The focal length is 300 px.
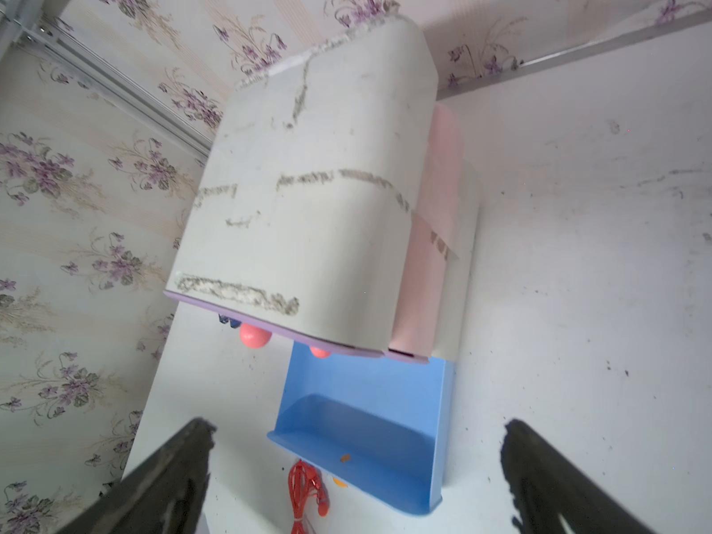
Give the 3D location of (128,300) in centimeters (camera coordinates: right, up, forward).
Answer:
(-49.3, -6.7, 63.7)

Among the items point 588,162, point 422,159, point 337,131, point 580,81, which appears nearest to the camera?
point 337,131

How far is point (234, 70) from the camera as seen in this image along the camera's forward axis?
522 mm

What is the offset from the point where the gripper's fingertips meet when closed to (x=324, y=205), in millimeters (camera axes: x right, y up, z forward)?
(-16, 82, 70)

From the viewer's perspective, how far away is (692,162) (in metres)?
0.272

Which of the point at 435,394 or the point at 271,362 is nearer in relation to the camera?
the point at 435,394

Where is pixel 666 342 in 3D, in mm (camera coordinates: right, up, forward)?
(248, -57, 246)

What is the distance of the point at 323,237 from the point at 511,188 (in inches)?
10.98

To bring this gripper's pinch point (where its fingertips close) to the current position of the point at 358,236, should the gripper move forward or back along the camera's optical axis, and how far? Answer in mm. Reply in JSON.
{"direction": "forward", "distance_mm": 65}

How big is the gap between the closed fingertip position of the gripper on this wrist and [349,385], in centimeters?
29.4

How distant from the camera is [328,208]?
0.537 feet

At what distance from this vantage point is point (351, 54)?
7.47 inches

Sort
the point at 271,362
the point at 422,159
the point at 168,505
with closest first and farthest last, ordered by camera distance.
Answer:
1. the point at 168,505
2. the point at 422,159
3. the point at 271,362

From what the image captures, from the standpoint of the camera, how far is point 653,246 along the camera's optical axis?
0.269 metres

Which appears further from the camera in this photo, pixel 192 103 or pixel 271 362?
pixel 192 103

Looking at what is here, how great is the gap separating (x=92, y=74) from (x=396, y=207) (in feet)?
2.347

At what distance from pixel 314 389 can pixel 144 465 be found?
1.130 feet

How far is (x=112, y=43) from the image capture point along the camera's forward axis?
0.519 metres

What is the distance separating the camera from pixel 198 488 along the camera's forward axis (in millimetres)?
88

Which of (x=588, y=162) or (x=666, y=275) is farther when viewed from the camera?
(x=588, y=162)

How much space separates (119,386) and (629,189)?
88.9 centimetres

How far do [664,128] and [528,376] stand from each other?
255 mm

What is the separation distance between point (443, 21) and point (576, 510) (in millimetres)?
475

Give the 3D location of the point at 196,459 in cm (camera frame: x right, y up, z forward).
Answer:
(-4.7, -5.3, 8.7)

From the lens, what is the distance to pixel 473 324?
0.324 metres

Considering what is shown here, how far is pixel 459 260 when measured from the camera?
0.295 m

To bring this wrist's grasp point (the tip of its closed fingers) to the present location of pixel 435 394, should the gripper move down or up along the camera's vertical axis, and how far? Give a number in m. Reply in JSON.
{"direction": "down", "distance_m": 0.076}
